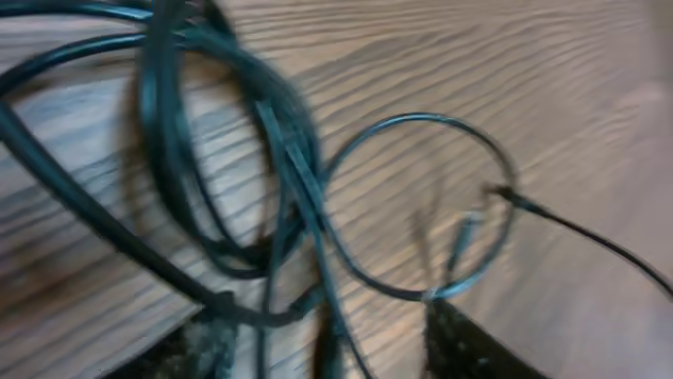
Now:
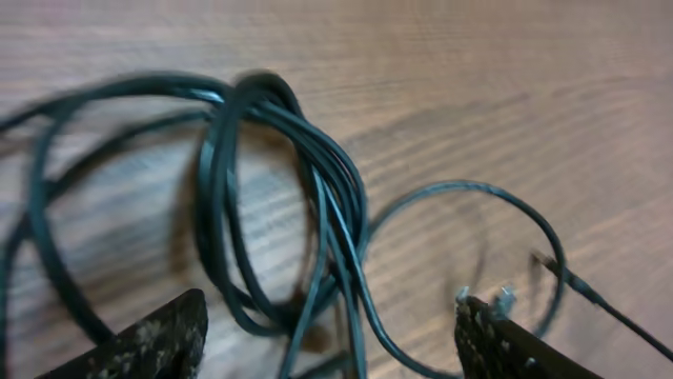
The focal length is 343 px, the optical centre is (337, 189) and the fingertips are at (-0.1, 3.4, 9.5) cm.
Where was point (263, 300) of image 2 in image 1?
[233, 245]
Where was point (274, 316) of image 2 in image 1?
[246, 259]
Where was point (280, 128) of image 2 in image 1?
[219, 60]
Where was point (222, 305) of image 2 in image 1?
[196, 251]
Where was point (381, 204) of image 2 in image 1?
[339, 143]
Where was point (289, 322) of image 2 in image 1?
[257, 264]
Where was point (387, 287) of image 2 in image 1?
[351, 225]
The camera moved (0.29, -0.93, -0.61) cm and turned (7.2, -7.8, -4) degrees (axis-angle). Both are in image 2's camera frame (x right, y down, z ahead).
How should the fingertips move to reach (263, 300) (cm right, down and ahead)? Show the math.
Same point in image 1: (233, 245)
Lens distortion: small
With the camera's turn undone = (233, 245) rotated by (-7.2, 7.8, 4) degrees = (275, 282)
Shift in y = 282 - 300 = -18 px
Pixels from centre = 282 - 189 = 93 px
Depth = (focal length * move down - pixels from centre * move ahead) / shift = (343 * (-0.93) - 93 * (-0.61)) / (-18) = (-318.99 - (-56.73)) / (-18) = -262.26 / (-18) = 14.6 cm
Right of the camera = (x - centre x) * depth / focal length = (263 - 337) * 14.6 / 343 = -3.1 cm
Down from the camera = (y - centre y) * depth / focal length = (300 - 189) * 14.6 / 343 = 4.7 cm
From the fingertips = (right, down, depth) - fingertips = (-3.1, 4.7, 14.6) - (-0.1, 3.4, 9.5) = (-3.0, 1.3, 5.1) cm
Between the fingers? no
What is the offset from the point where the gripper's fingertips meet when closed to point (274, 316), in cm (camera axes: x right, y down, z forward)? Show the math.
Same point in image 1: (246, 259)
Lens distortion: small
With the camera's turn undone = (246, 259) rotated by (-7.2, 7.8, 4) degrees = (286, 298)
Shift in y = 298 - 316 = -18 px
Pixels from centre = 298 - 189 = 109 px
Depth = (focal length * move down - pixels from centre * move ahead) / shift = (343 * (-0.93) - 109 * (-0.61)) / (-18) = (-318.99 - (-66.49)) / (-18) = -252.5 / (-18) = 14.0 cm
Right of the camera = (x - centre x) * depth / focal length = (274 - 337) * 14.0 / 343 = -2.6 cm
Down from the camera = (y - centre y) * depth / focal length = (316 - 189) * 14.0 / 343 = 5.2 cm
From the fingertips = (right, down, depth) - fingertips = (-2.6, 5.2, 14.0) - (-0.1, 3.4, 9.5) = (-2.5, 1.8, 4.5) cm
Between the fingers? no
